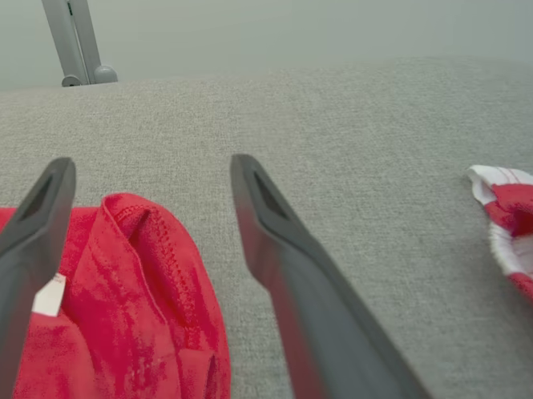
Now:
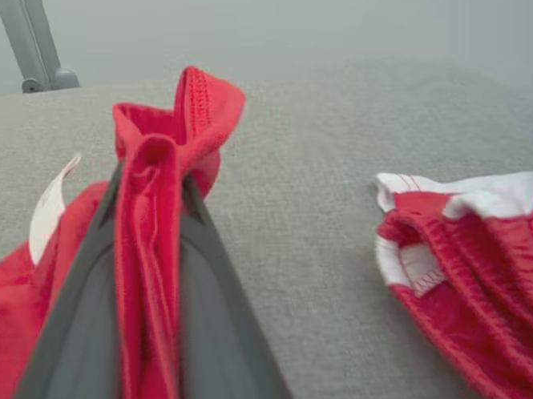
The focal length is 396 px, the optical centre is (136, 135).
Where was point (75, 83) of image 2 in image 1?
[114, 80]
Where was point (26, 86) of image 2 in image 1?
[65, 82]
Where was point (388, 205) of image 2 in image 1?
[486, 197]
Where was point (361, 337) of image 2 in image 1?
[477, 329]
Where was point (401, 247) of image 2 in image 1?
[514, 236]
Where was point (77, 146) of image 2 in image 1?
[144, 134]
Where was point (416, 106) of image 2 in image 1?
[496, 102]
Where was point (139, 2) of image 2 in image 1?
[183, 1]
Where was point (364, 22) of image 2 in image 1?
[414, 25]
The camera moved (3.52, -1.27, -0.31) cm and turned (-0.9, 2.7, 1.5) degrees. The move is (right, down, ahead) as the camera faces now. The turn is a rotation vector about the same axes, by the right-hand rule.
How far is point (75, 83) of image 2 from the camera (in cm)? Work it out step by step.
Match in image 1: (114, 80)
Lens distortion: small
Corrected for the turn = (114, 80) rotated by (0.9, -2.7, -1.5) degrees = (94, 74)
Disparity in x = 94 - 75 = 19 px
Pixels from centre = 94 - 136 = -42 px
Depth = (focal length * move right - pixels from centre * move ahead) / disparity = (396 * 3.52 - (-42) * (-0.31)) / 19 = (1393.92 - 13.02) / 19 = 1380.9 / 19 = 72.7 cm
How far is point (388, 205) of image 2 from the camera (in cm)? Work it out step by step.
Match in image 1: (486, 197)
Lens distortion: too large to triangulate
Depth by eye ~ 20.2 cm
